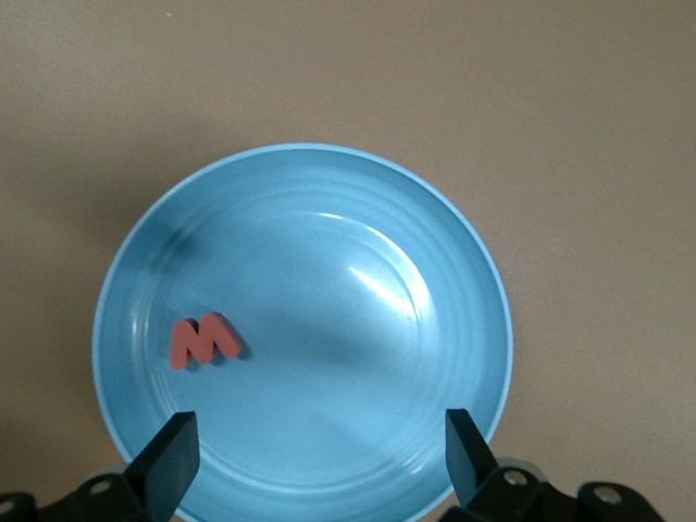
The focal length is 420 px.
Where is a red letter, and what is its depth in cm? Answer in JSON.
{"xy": [203, 340], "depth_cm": 20.8}
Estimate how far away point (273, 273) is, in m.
0.214
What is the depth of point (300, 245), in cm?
21.4
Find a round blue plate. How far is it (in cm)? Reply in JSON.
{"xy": [457, 273], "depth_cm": 21.2}
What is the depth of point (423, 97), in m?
0.217
